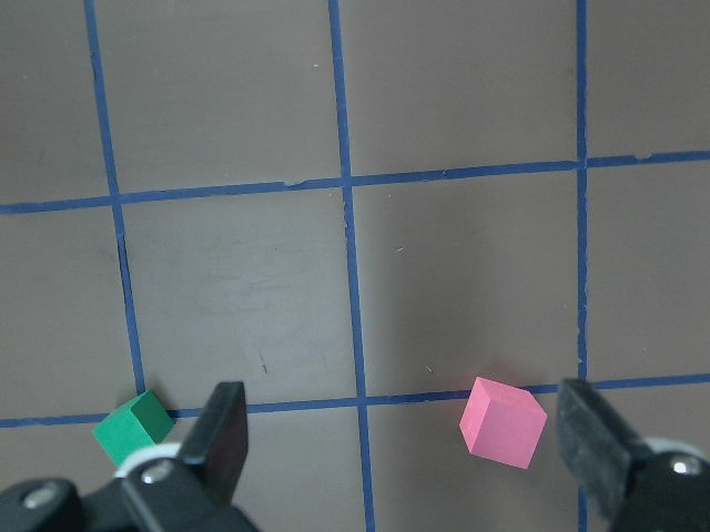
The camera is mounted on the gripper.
Suppose a hand presses on the camera-view left side of the pink cube at (504, 420) and shoves it sideways; will the pink cube at (504, 420) go toward the gripper or away from the gripper?
=> Away from the gripper
If this photo were mirrored top-to-bottom, would the pink cube at (504, 420) appear on the right or left of the green cube at (139, 423)?
=> Right
